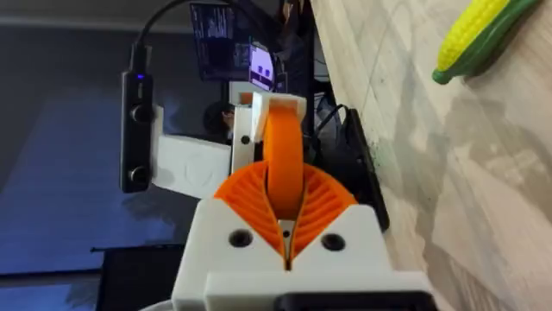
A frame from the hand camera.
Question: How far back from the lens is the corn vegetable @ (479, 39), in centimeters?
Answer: 22 cm

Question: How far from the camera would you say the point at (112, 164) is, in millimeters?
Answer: 2069 mm

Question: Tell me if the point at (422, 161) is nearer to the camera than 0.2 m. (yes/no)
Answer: no

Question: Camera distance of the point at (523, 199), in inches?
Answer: 8 in

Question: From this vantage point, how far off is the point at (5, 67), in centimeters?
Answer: 220 cm

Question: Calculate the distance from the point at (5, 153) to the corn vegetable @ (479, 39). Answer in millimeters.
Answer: 2568 mm

